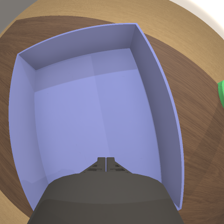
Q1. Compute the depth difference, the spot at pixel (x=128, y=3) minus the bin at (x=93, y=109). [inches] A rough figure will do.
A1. 54

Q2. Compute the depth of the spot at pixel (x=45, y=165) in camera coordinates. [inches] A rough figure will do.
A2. 6

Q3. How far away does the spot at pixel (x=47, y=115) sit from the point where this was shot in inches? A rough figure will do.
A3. 6

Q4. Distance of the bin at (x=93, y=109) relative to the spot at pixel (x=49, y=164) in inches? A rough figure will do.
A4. 5

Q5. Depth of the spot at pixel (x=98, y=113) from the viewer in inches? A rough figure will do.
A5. 6

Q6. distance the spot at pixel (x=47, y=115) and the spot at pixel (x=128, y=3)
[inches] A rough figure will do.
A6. 114

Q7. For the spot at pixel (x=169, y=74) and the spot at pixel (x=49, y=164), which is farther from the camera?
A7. spot at pixel (x=169, y=74)

